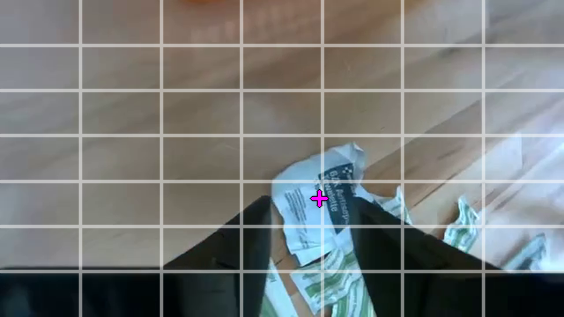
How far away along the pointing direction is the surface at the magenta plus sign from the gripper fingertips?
0.035 m

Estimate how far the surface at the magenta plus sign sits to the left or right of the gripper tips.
0.008 m right

